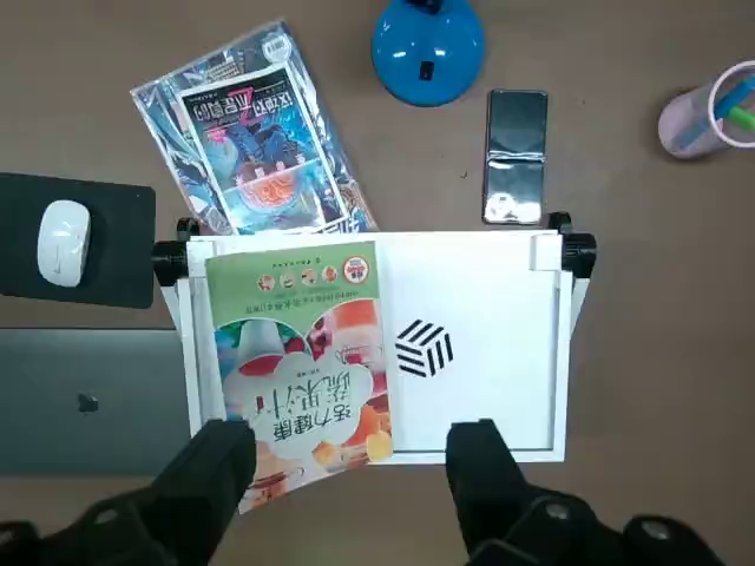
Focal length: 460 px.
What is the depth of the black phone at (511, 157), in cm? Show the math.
Physical size ≈ 7.7 cm
Endpoints: (485, 156), (545, 159)
Size in pixels = sqrt((545 - 485)^2 + (159 - 156)^2) = 60 px
Distance from the camera = focal length * physical size / size in pixels = 460 * 7.7 / 60 = 59.0 cm
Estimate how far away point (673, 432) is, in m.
0.64
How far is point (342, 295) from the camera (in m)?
0.46
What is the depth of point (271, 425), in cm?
44.0
